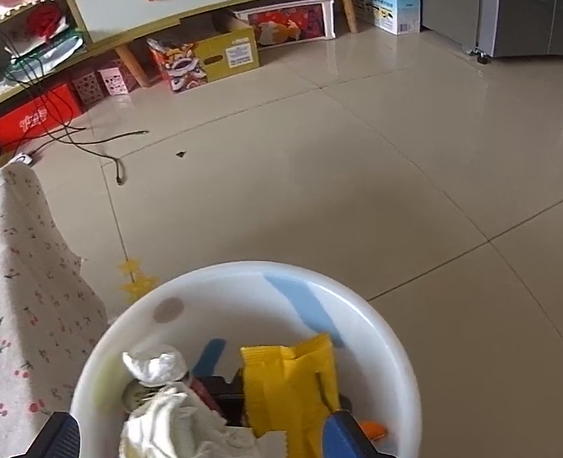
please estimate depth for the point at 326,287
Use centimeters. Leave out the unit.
22.4

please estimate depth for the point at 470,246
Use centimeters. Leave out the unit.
64.0

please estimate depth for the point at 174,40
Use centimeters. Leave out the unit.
103.4

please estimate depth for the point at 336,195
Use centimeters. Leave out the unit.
72.7

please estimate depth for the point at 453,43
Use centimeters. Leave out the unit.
127.7

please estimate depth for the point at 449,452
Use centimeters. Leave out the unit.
41.9

